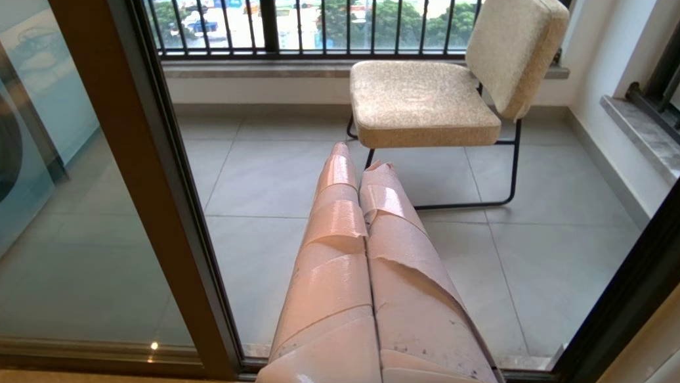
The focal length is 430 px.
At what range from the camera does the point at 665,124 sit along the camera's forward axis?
173.0 centimetres

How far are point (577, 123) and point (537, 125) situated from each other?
0.605 ft

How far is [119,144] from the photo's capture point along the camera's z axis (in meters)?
0.68

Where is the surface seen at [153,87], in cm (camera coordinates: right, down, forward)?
(-29.6, -16.5, 66.8)

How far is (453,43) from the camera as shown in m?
2.27

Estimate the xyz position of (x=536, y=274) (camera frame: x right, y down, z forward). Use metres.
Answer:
(0.713, 0.305, 1.561)

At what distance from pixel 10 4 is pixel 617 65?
2169 millimetres

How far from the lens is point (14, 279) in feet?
3.08

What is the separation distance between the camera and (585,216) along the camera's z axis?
1787 mm

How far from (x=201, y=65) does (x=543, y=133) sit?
1845 mm

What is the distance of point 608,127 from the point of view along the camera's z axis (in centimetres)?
198.9

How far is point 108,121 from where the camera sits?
651 millimetres

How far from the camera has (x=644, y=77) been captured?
1.91m

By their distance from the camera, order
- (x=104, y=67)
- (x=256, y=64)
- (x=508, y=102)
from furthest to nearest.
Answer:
(x=256, y=64)
(x=508, y=102)
(x=104, y=67)

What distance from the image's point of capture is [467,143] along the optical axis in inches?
63.59

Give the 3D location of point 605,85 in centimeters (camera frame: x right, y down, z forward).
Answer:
(121.1, -48.1, 200.9)

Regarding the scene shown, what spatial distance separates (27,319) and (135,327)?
0.29 metres

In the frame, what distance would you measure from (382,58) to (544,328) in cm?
155.6

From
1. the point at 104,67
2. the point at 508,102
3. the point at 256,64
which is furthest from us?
the point at 256,64

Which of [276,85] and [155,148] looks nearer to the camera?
[155,148]

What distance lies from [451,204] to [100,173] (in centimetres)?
142.7

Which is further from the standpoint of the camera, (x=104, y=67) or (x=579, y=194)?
(x=579, y=194)

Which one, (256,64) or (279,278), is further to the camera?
(256,64)
